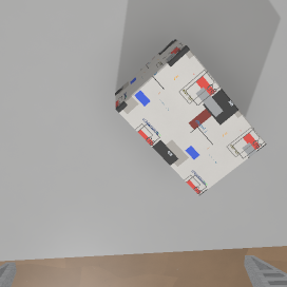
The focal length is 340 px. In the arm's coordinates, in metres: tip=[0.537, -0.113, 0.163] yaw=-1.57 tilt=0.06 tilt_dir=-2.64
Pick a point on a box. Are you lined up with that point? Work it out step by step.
Box: pixel (187, 117)
Where the gripper would land: (121, 124)
Offset right in the picture ≈ 0.045 m
Offset up in the picture ≈ 0.021 m
Picture right, in the arm's axes = (cos(yaw), sin(yaw)) = (cos(-1.57), sin(-1.57)) = (0.001, -1.000)
Picture up, in the arm's axes = (-sin(yaw), cos(yaw)) = (1.000, 0.001)
Move = offset right × picture right + offset up × picture up = 0.045 × (0.001, -1.000) + 0.021 × (1.000, 0.001) = (0.021, -0.045) m
Target = tip + move = (0.537, -0.113) + (0.021, -0.045) = (0.558, -0.158) m
Distance to move = √(0.021² + (-0.045)²) = 0.050 m
Lined up (within 0.02 m)? 0.050 ≥ 0.02, so no
